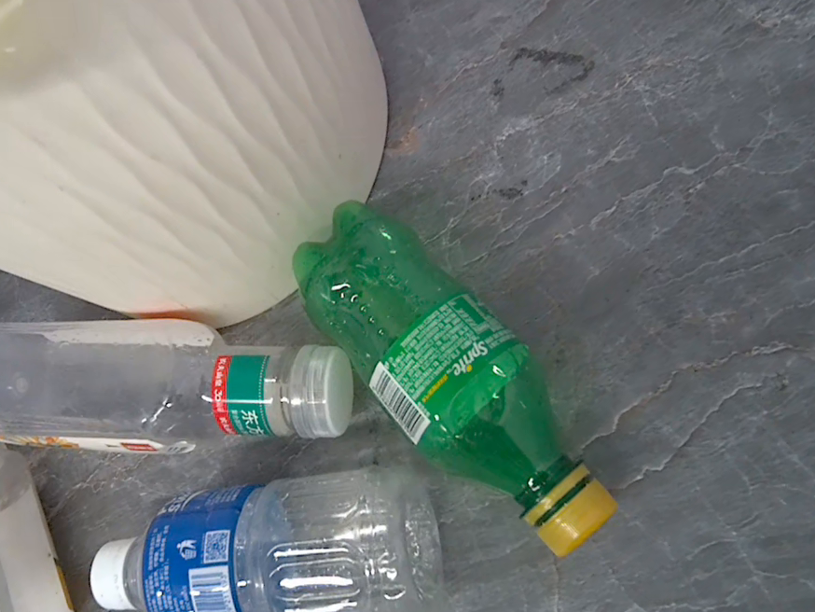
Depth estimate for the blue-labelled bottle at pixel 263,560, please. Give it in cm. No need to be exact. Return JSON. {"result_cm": 25}
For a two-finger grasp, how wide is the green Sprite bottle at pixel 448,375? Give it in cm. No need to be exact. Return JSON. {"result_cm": 6}
